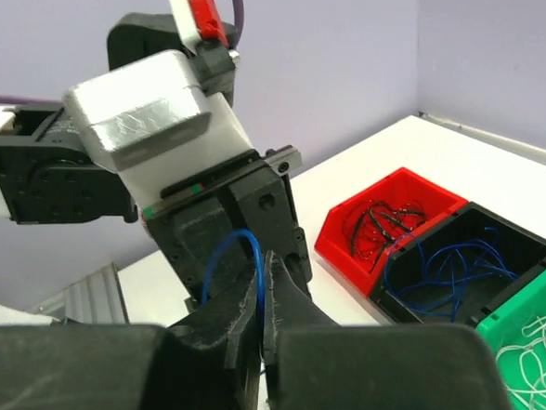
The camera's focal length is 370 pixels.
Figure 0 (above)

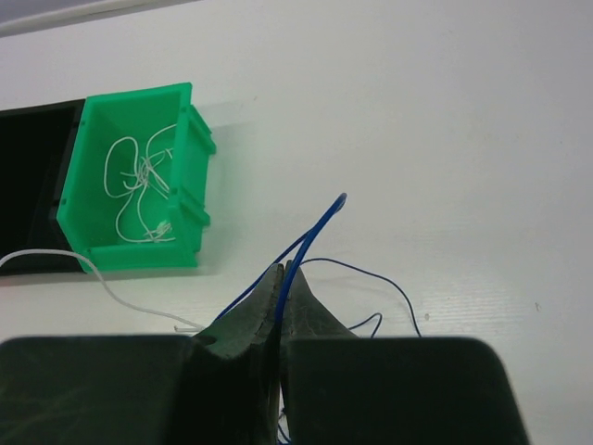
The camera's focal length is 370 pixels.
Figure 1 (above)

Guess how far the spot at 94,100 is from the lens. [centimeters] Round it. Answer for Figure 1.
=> 38 cm
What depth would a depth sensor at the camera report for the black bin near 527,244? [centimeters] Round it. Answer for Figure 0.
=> 40 cm
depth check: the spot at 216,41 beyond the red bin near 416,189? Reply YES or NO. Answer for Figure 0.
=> NO
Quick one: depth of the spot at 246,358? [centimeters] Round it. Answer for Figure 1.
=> 5 cm
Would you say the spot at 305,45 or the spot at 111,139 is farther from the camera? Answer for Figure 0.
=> the spot at 305,45
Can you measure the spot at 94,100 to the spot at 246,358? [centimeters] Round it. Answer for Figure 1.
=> 42 cm
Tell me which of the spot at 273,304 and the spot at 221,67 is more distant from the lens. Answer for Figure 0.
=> the spot at 221,67
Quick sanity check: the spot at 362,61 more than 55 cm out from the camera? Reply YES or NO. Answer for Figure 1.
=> NO
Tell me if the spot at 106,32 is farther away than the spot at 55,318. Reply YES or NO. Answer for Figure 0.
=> NO
